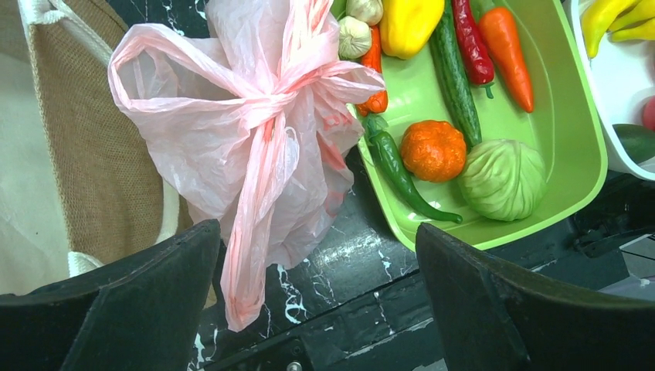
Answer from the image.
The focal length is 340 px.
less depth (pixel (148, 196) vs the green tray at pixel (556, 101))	Pixel (148, 196)
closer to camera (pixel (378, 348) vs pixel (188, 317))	Pixel (188, 317)
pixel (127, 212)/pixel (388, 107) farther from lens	Pixel (388, 107)
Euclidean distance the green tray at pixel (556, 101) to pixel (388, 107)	212 mm
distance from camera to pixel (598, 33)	450 mm
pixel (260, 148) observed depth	188 mm
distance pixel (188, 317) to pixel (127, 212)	225 mm
